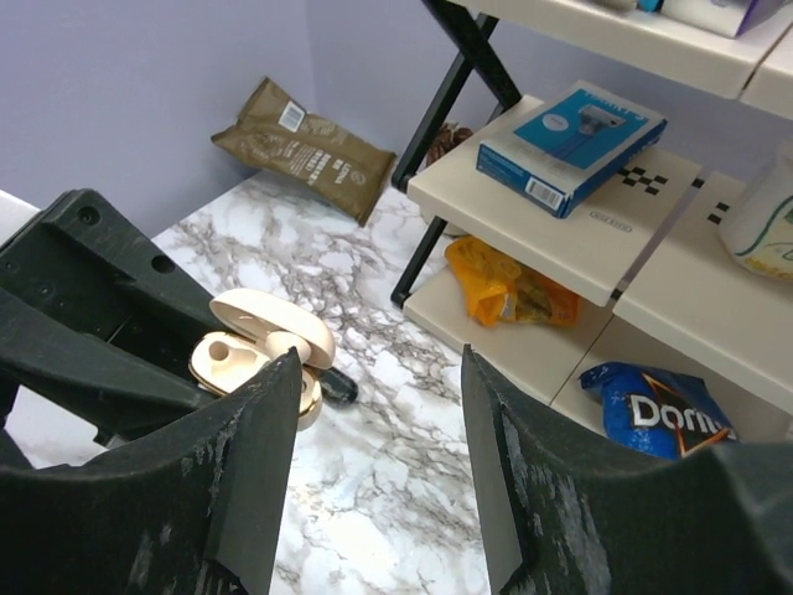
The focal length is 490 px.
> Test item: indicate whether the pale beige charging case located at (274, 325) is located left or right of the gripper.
left
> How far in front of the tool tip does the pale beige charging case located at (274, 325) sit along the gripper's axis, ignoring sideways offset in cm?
2.8 centimetres
